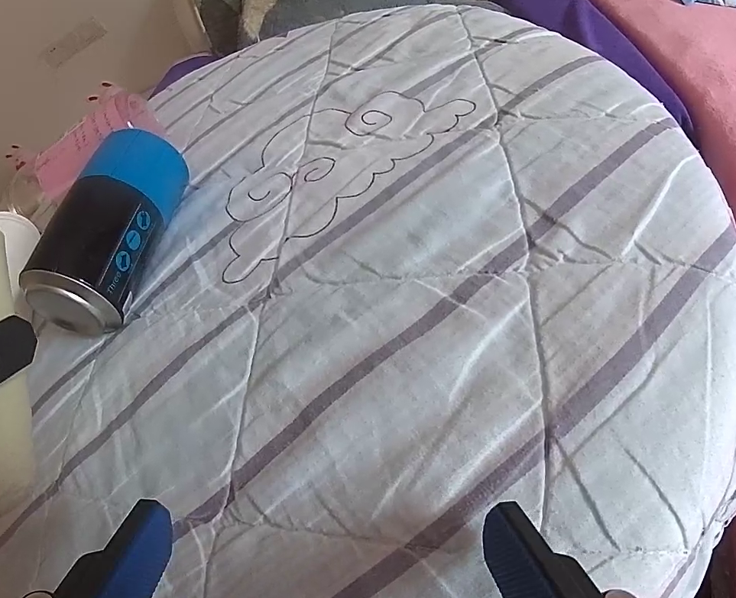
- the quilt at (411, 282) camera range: 17.7 cm
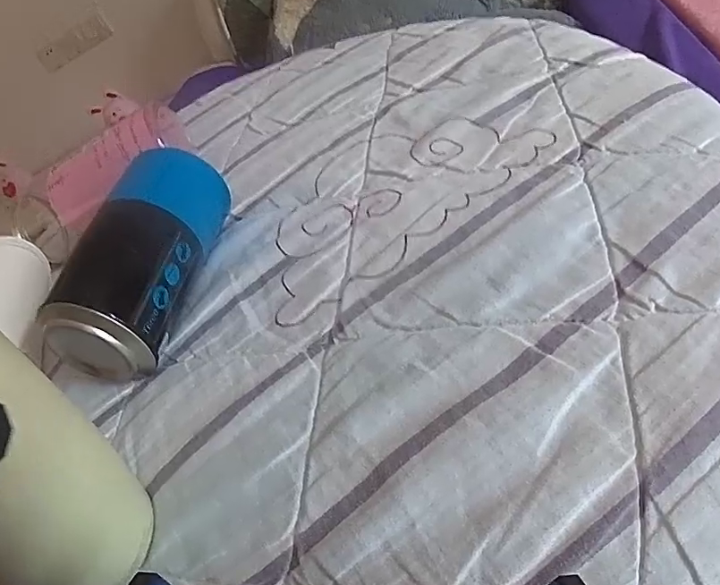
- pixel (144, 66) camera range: 130.8 cm
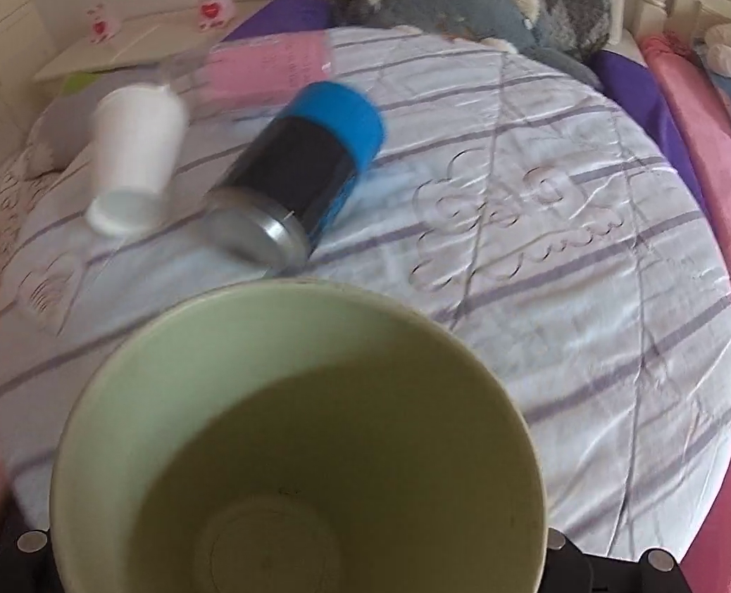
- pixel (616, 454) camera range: 17.5 cm
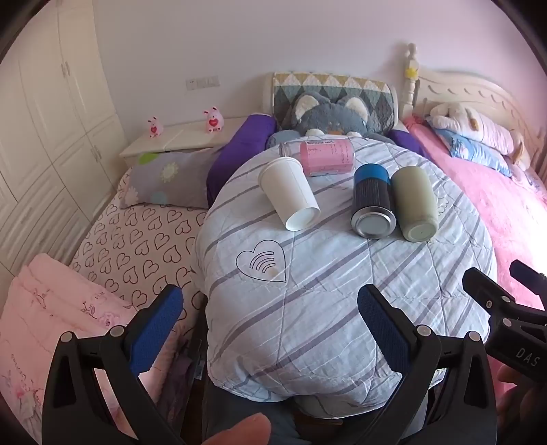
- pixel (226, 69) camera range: 104.4 cm
